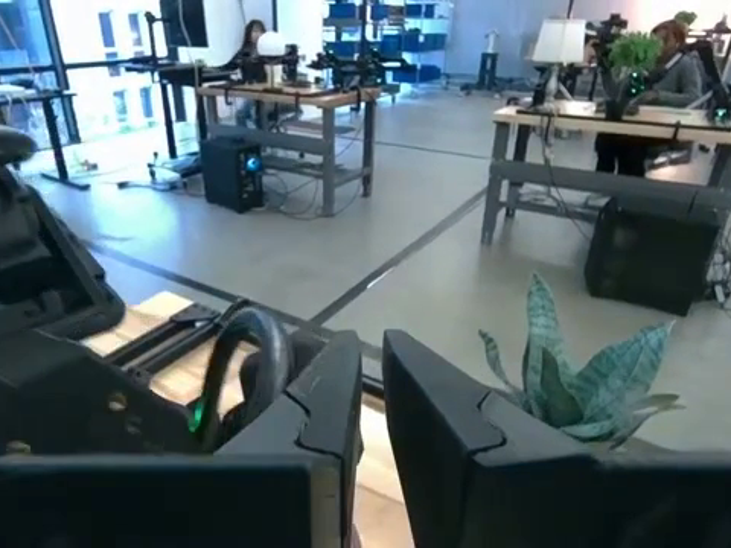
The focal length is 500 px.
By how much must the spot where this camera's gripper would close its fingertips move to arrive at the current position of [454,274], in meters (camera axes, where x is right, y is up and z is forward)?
(0.508, 0.015, 2.799)

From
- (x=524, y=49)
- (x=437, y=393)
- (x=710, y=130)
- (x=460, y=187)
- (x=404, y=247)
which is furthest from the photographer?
(x=524, y=49)

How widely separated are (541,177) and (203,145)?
238.2 centimetres

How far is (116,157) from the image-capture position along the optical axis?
4.72m

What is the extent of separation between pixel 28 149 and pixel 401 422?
181 millimetres

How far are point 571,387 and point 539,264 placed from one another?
2774 mm

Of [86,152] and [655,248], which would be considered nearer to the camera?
[655,248]

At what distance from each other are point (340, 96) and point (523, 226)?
1.56 metres

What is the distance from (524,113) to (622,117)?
0.47 metres

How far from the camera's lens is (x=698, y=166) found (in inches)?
115.28

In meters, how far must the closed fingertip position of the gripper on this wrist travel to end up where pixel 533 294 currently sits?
0.41

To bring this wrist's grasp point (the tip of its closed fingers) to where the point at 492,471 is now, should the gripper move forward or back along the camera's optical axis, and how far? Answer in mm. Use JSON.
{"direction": "back", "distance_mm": 53}

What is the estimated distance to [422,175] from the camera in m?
4.57

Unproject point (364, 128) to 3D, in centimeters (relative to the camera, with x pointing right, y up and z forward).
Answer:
(-1.0, 113.5, 386.2)

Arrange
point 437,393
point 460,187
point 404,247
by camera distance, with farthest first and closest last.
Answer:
point 460,187
point 404,247
point 437,393

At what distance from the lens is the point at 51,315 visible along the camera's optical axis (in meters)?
0.17

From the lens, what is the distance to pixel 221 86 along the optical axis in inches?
142.56

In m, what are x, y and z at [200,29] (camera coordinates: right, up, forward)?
(-1.220, 1.806, 3.551)

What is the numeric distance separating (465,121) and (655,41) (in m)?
3.35

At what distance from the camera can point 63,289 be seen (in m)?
0.18

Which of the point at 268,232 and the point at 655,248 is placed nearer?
the point at 655,248

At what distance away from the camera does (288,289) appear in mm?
2699

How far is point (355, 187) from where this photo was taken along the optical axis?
4230 millimetres

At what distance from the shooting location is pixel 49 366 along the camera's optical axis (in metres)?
0.13

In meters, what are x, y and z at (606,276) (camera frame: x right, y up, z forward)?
(1.272, -0.011, 2.692)

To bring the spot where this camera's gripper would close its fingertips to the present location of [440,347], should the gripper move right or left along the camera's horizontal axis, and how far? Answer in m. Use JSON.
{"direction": "right", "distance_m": 0.337}

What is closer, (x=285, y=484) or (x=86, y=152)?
(x=285, y=484)
